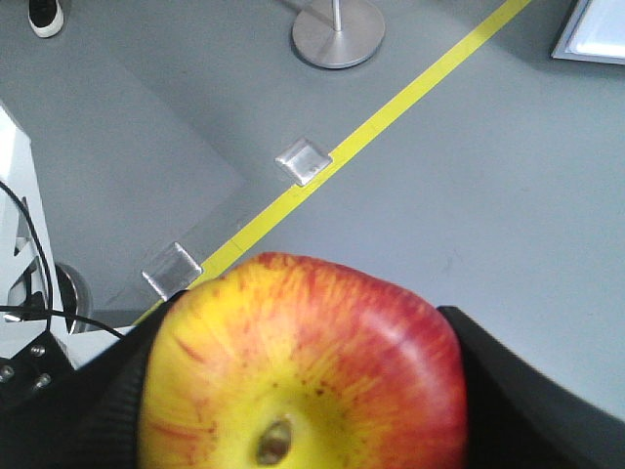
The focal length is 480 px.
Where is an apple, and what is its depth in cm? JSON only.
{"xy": [294, 362], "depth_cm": 9.3}
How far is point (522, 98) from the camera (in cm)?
133.3
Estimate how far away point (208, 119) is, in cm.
139.9
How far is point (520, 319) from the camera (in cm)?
108.4
